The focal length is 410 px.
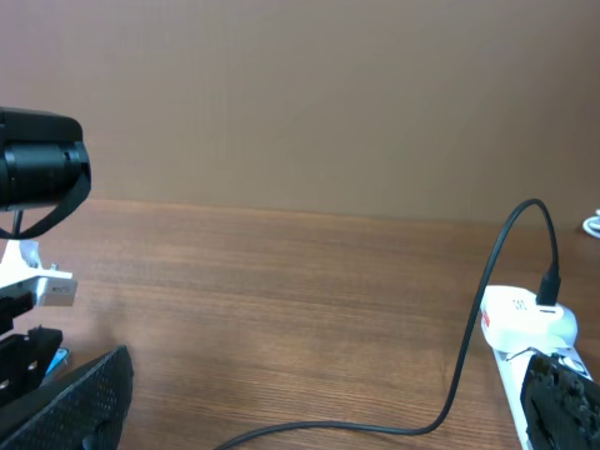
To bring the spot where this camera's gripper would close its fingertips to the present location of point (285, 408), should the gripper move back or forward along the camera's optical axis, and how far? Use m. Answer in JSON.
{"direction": "forward", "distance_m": 0.219}

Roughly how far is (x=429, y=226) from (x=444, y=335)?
0.820 feet

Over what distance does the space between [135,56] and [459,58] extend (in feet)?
1.508

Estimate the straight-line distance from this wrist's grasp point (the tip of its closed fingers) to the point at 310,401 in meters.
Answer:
0.247

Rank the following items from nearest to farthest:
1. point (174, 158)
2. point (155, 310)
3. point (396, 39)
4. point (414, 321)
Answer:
point (414, 321) → point (155, 310) → point (396, 39) → point (174, 158)

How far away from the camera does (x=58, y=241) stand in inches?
22.53

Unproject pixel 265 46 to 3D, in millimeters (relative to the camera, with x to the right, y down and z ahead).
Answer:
(-47, -248, 567)

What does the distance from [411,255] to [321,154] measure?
207mm

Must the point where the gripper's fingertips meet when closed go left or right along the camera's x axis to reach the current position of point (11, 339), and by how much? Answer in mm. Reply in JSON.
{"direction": "left", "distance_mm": 199}

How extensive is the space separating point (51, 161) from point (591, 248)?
0.636 meters

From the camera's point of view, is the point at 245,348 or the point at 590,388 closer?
the point at 590,388

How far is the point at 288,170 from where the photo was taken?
63.8cm

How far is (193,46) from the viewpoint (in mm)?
585

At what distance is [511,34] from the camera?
0.503m

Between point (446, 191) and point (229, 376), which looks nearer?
point (229, 376)

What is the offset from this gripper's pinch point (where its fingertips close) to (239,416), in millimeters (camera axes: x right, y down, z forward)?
(-52, 110, 214)

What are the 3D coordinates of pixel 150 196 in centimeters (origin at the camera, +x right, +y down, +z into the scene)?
(-25.1, -4.7, 70.3)

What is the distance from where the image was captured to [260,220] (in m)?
0.628

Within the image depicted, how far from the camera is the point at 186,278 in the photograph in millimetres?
484

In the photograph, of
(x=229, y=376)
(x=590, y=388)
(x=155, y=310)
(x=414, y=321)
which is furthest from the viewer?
(x=155, y=310)

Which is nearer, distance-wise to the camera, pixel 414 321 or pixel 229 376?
pixel 229 376

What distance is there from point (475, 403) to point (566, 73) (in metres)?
0.451

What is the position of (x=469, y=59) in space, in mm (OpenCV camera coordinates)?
(227, -221, 525)

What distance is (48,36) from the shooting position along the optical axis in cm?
61.8

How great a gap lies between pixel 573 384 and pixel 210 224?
1.883 feet

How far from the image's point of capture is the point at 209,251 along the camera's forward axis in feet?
1.771

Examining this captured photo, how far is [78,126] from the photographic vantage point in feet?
1.041
